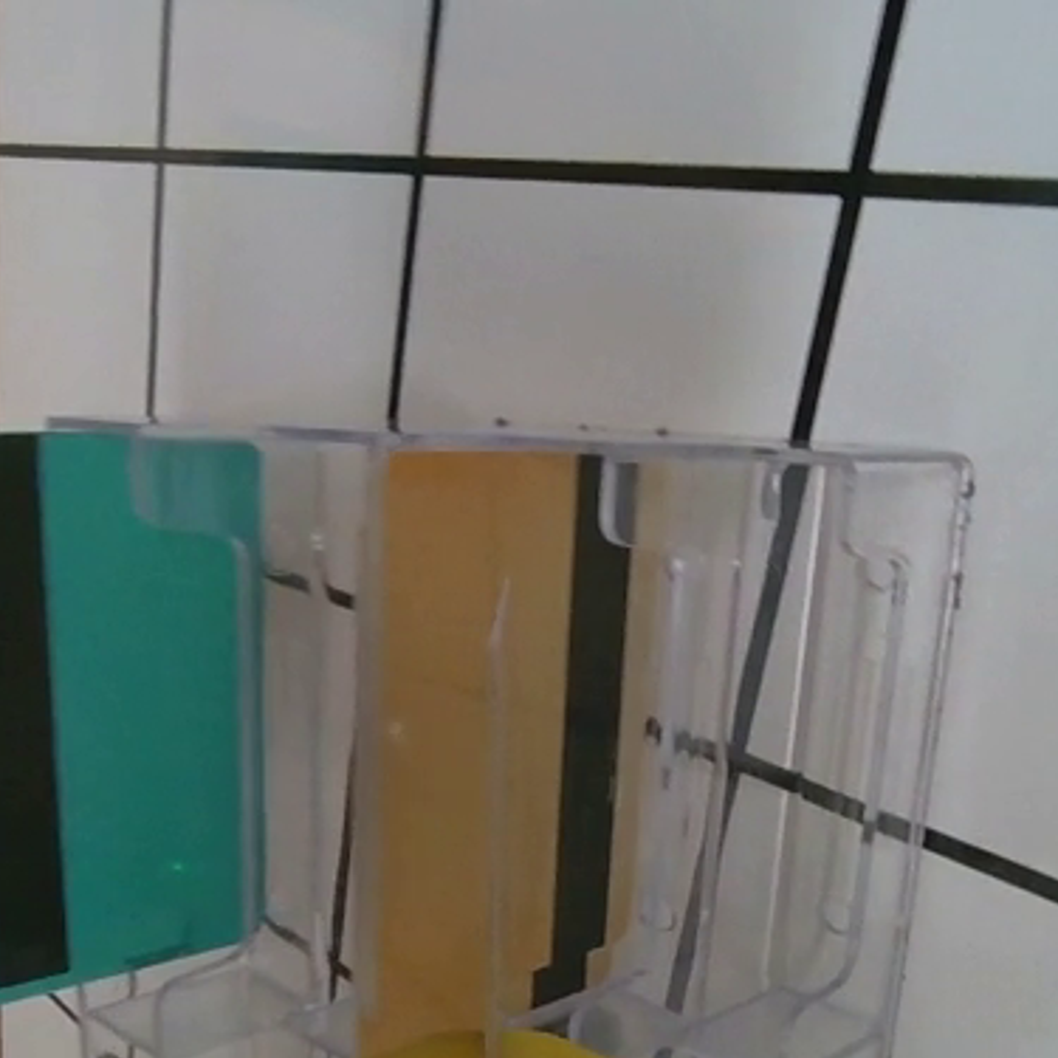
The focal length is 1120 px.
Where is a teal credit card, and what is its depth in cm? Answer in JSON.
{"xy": [80, 627], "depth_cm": 16.9}
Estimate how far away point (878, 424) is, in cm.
18.0
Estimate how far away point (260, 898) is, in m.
0.192
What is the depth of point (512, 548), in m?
0.164
